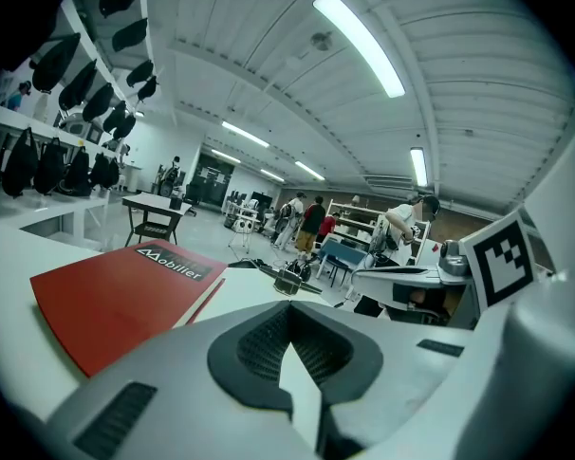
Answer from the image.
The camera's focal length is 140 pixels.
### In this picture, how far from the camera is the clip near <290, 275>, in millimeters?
317 millimeters

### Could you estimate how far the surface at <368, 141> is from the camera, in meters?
2.406 meters

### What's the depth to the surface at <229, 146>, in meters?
4.377 meters

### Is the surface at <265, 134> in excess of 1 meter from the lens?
yes

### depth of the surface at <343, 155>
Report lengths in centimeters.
297.7 centimeters

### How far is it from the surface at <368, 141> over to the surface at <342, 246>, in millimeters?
2181 millimeters

